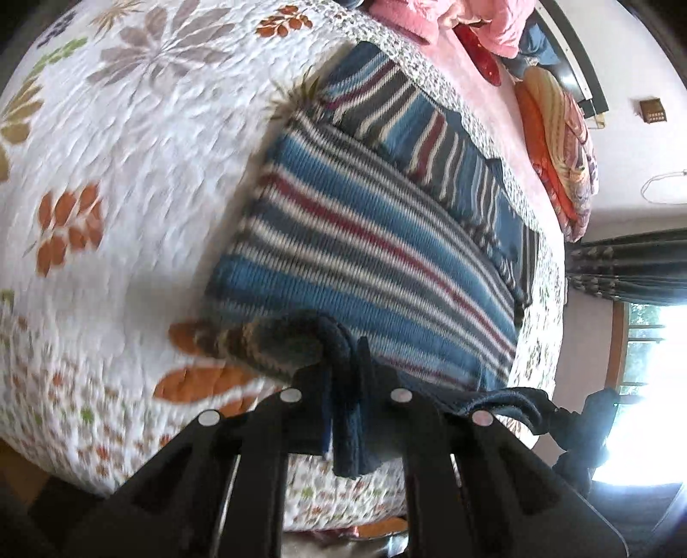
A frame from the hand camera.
Which of these is closer to the viewer: the blue striped knitted sweater located at (365, 240) or point (477, 177)?
(A) point (477, 177)
(B) the blue striped knitted sweater located at (365, 240)
B
Let me know whether point (196, 171) is farther from the camera than 85 mm.
(A) Yes
(B) No
A
Tell which is farther away: point (442, 280) or point (263, 441).
(A) point (442, 280)
(B) point (263, 441)
A
